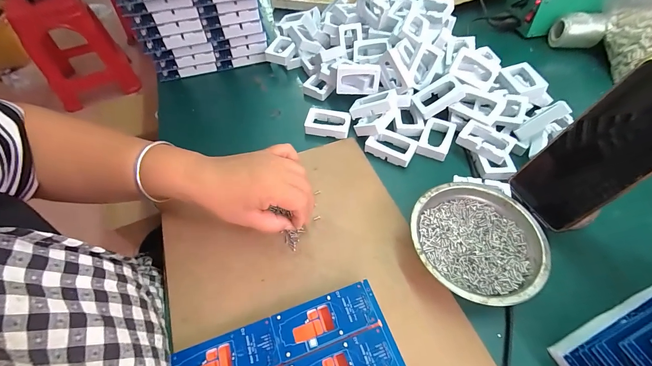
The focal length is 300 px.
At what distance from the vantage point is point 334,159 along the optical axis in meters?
0.392

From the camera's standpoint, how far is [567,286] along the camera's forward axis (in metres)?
0.295

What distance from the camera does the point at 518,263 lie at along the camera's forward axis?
28.7 centimetres

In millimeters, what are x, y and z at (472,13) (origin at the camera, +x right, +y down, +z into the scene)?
(292, -338, 589)

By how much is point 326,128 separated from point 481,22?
418 mm

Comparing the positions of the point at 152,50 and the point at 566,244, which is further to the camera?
the point at 152,50

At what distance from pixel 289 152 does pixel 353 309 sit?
16.9cm

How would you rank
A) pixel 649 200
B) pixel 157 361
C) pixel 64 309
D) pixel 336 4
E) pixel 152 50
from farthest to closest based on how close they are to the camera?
pixel 336 4 > pixel 152 50 > pixel 649 200 > pixel 157 361 > pixel 64 309

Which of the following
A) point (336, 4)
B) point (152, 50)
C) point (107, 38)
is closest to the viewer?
point (152, 50)

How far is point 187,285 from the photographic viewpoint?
0.987ft

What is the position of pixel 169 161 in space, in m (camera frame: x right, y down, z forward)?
(-0.146, -0.020, 0.277)

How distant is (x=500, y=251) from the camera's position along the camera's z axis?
11.77 inches

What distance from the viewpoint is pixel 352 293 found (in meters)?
0.276

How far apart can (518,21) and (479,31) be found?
2.76 inches

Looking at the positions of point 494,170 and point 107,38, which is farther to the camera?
point 107,38

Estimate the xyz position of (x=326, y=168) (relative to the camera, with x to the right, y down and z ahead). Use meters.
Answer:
(0.001, -0.019, 0.385)

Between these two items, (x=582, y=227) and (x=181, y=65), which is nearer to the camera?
(x=582, y=227)

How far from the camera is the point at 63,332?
0.165 m

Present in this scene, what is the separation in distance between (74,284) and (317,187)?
24.4 cm

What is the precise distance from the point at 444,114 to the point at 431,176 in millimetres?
97

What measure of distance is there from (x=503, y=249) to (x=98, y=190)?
40.4cm

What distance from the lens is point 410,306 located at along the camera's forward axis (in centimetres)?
28.5

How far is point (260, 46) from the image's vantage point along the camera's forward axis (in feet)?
1.640
